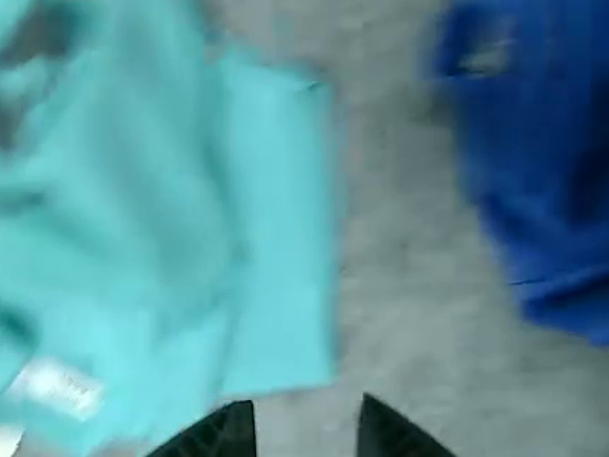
(1) Along whichever side is longest, how long is the small white tag, in cm?
Solution: 3.3
(2) camera to the small white tag distance pls
I need it in cm.
Solution: 25.4
(3) distance camera the teal shirt
I need it in cm.
Solution: 21.3
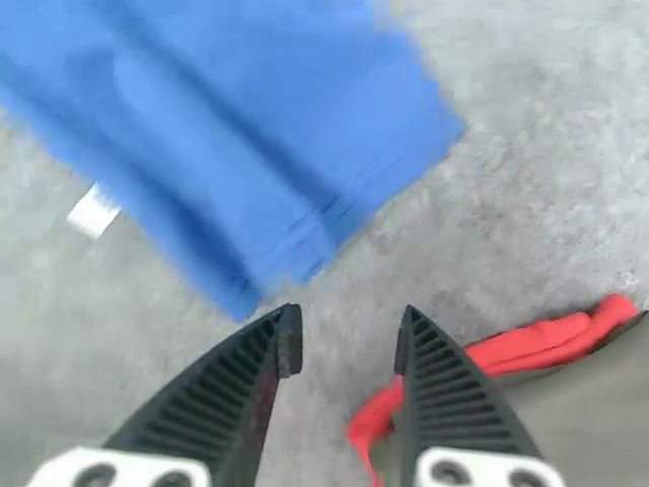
(4) camera to the white tag distance pls
I need it in cm.
Solution: 19.6
(5) distance camera the red shirt at pixel 507,355
I need it in cm.
Solution: 24.8
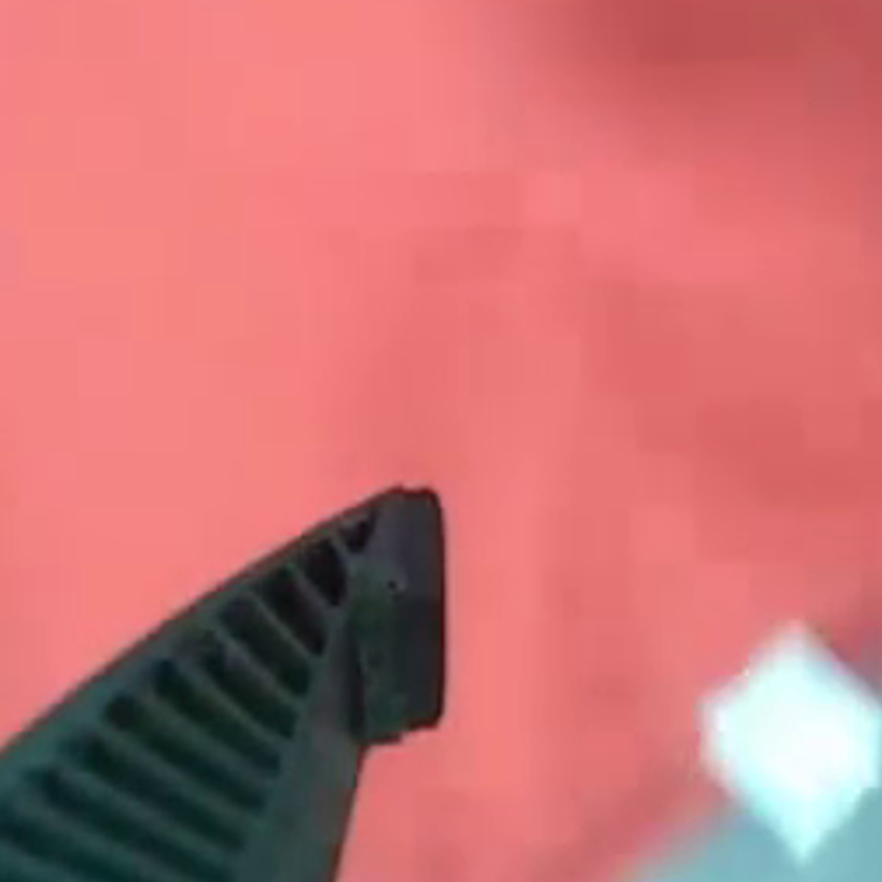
(6) camera to the small white tag distance pls
I need it in cm.
Solution: 20.3
(7) distance camera the red square
I need it in cm.
Solution: 19.8
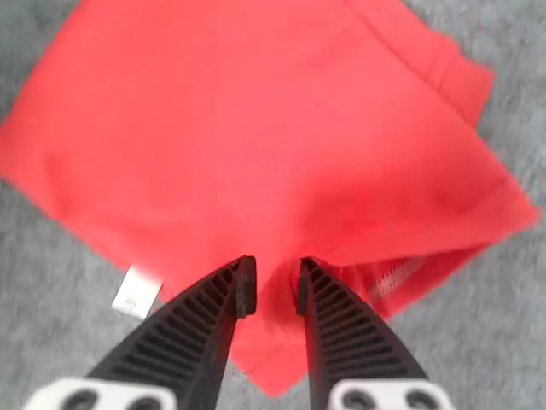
(8) camera to the label distance pls
I need it in cm.
Solution: 18.1
(9) distance camera the red shirt
I need it in cm.
Solution: 17.1
